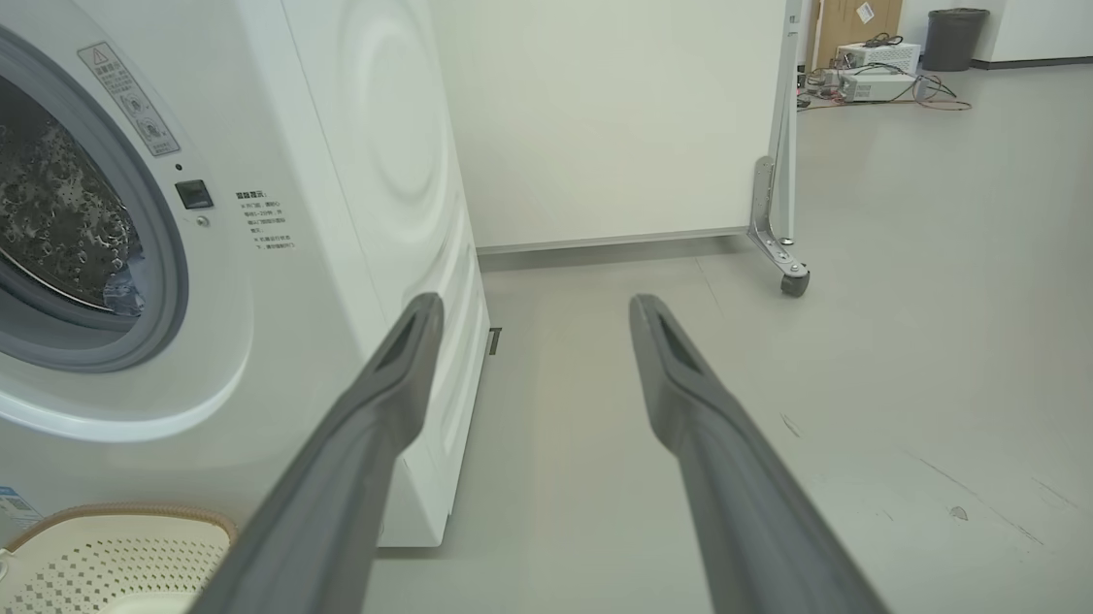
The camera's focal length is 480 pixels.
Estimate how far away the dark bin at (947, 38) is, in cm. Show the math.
Real span ≈ 31.4 cm
Endpoints: (927, 36), (976, 42)
Apparent span = √((976 − 927)² + (42 − 36)²) = 49 px
Distance = focal length × real span ÷ apparent span = 480 × 31.4 ÷ 49 = 307.6 cm
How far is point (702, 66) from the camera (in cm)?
94.3
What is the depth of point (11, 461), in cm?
55.7
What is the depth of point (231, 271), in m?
0.396
